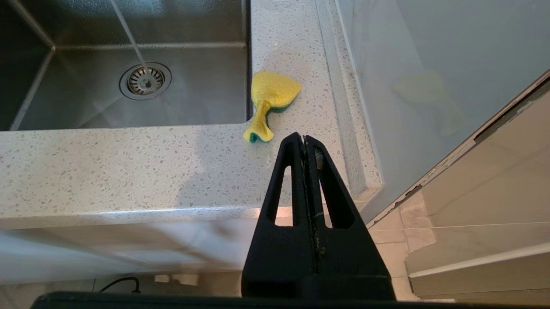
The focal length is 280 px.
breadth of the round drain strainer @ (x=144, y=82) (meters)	0.11
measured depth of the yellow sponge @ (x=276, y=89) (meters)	0.29
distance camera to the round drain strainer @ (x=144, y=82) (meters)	0.62
